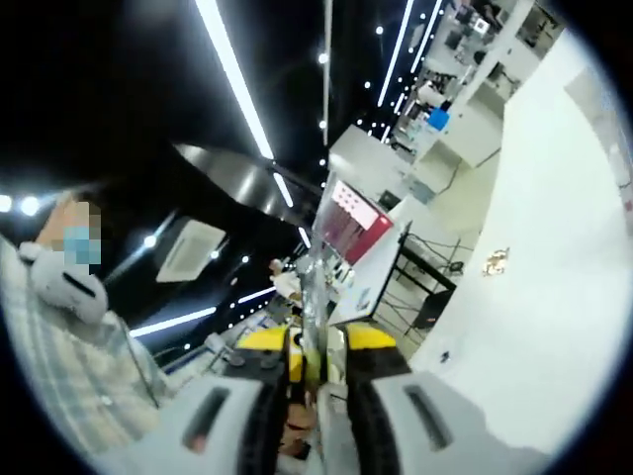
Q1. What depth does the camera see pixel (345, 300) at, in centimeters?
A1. I'd estimate 61.1 cm.

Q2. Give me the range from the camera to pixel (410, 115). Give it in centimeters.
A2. 439.8 cm from the camera.

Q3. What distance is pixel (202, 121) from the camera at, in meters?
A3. Roughly 1.688 m.

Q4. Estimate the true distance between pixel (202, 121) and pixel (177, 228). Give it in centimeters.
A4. I get 125.6 cm.

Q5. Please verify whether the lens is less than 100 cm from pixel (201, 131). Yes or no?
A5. No.

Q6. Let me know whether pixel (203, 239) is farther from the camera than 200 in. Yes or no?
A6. No.

